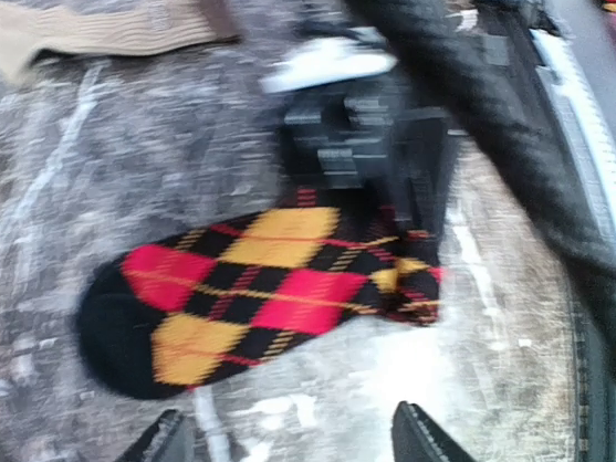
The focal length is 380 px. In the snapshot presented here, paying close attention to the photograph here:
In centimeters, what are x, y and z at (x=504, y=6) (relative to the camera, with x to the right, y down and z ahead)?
(23.4, -25.9, 34.9)

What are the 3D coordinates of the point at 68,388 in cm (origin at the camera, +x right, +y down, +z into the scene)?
(-12.0, 8.1, 15.4)

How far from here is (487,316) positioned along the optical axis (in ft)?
0.675

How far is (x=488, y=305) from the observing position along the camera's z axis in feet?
0.684

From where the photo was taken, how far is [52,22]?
0.230m

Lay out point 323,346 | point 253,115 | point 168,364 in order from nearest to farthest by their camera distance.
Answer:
point 168,364, point 323,346, point 253,115

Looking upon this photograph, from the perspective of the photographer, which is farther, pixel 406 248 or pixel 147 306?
pixel 406 248

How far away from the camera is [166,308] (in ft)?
0.562

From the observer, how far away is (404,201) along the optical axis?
0.182 meters

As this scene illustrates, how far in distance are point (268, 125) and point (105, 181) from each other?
0.104 m

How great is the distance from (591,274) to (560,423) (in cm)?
11.1

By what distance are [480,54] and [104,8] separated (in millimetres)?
295

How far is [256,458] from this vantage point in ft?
0.524

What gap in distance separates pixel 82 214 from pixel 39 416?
0.115 m

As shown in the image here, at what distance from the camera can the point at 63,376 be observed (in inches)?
6.12

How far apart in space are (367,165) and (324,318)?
0.104 meters

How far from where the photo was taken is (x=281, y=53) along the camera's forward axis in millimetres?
255

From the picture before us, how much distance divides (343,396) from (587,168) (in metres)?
0.278

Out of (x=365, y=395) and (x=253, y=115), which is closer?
(x=365, y=395)

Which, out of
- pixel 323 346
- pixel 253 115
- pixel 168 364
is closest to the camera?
pixel 168 364

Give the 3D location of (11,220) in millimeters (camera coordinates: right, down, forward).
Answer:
(-176, -6, 178)

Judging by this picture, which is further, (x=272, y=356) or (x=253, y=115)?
(x=253, y=115)

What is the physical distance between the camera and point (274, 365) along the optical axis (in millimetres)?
178
